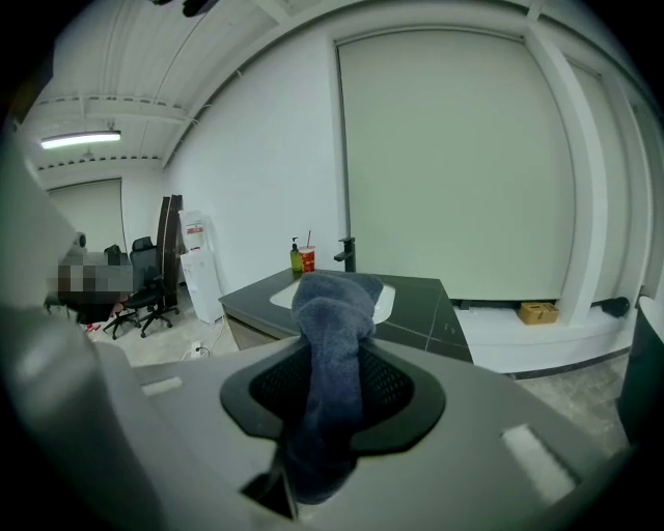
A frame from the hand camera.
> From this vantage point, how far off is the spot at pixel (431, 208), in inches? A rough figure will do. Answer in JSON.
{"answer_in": 28}
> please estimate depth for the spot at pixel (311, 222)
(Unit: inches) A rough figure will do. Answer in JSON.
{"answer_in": 35}
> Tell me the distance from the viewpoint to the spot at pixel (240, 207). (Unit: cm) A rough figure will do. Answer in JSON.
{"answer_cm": 112}
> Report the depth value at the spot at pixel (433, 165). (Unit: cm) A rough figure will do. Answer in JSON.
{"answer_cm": 64}
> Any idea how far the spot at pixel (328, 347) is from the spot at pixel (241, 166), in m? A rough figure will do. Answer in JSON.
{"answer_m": 1.47}
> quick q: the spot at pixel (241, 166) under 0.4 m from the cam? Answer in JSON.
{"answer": false}
